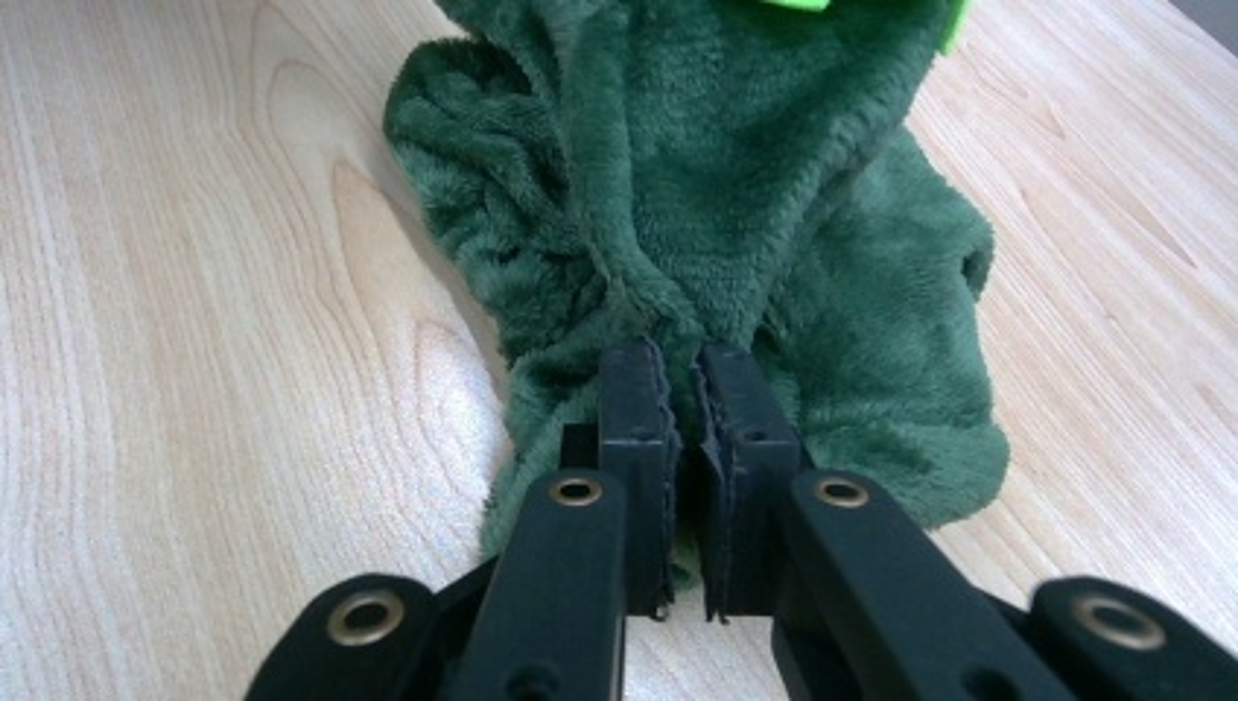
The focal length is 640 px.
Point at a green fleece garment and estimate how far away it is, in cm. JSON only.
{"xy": [681, 188], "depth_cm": 10.9}
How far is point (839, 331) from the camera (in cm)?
10.7
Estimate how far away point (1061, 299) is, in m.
0.220
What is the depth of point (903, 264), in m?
0.105
